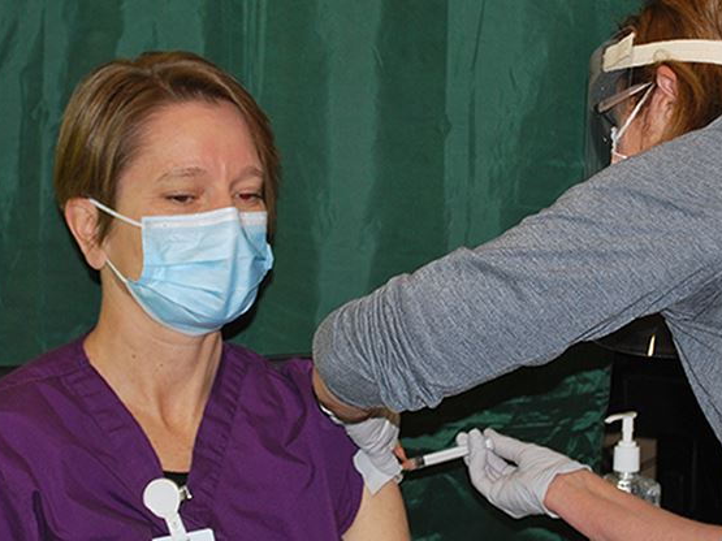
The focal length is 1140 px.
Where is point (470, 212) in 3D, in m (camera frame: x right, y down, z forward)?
(0.18, -0.09, 1.87)

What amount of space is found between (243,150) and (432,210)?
1.36ft

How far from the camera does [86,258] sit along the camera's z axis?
154 centimetres

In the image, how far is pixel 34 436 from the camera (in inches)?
54.5

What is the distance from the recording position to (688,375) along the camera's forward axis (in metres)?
1.20

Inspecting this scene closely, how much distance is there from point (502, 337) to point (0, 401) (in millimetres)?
658

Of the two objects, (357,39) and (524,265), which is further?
(357,39)

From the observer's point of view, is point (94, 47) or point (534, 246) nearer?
point (534, 246)

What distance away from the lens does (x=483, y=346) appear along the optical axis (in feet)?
3.60

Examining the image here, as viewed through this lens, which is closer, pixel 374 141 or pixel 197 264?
pixel 197 264

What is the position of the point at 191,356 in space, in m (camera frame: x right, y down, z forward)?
(-0.23, 0.12, 1.56)

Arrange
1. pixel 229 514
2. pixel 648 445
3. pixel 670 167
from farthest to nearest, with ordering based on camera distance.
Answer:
pixel 648 445
pixel 229 514
pixel 670 167

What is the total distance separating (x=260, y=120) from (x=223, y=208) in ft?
0.56

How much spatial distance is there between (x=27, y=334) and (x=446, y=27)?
791 mm

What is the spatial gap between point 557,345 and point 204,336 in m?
0.62

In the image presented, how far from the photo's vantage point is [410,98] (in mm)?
1802

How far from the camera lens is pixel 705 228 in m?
1.04

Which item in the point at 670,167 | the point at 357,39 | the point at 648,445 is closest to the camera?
the point at 670,167

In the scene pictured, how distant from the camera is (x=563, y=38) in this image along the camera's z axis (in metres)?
1.89

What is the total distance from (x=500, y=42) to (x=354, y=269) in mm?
444

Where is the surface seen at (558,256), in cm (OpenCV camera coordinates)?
(19, -1, 107)

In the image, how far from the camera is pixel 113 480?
141cm

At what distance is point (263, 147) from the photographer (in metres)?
1.59
